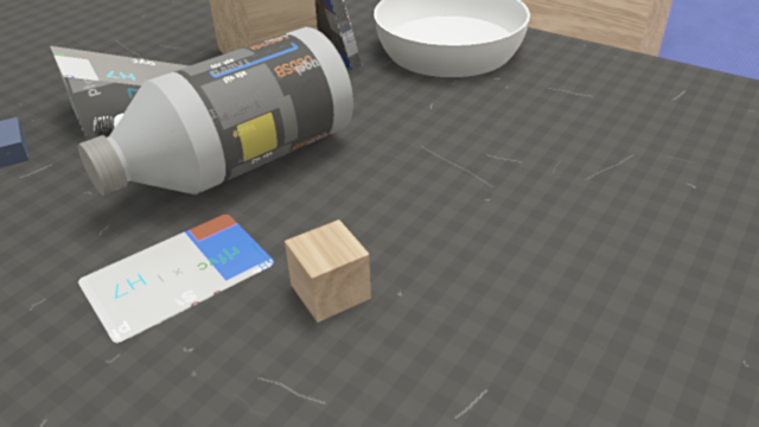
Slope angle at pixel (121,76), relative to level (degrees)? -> 23°
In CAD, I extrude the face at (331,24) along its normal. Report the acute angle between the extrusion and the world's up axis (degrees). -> 77°
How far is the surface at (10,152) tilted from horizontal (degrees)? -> 89°
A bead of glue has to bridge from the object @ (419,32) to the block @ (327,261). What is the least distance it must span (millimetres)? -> 206mm
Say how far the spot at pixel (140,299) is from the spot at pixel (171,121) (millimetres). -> 94mm
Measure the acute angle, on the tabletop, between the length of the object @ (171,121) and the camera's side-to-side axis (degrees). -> 40°
